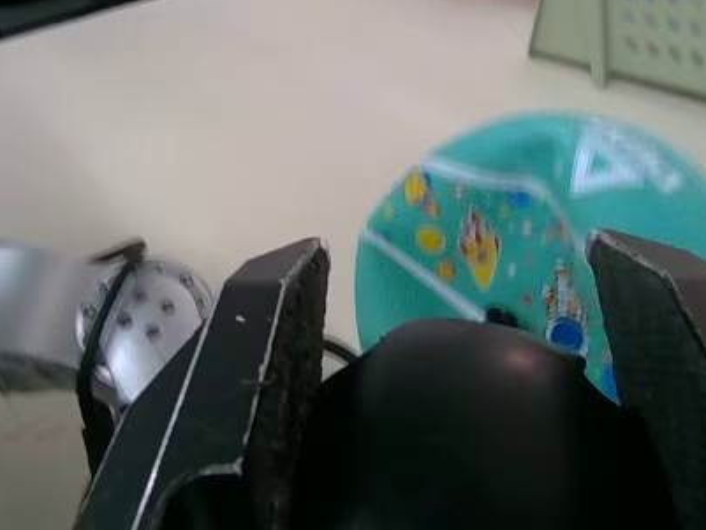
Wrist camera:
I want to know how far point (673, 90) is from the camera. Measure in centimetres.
53.5 centimetres
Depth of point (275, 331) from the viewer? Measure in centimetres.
7.1 centimetres
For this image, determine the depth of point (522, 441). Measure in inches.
2.8 inches
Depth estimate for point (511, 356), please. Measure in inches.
3.2 inches
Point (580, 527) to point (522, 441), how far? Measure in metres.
0.010 metres
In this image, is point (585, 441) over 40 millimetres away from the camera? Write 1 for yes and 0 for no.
1
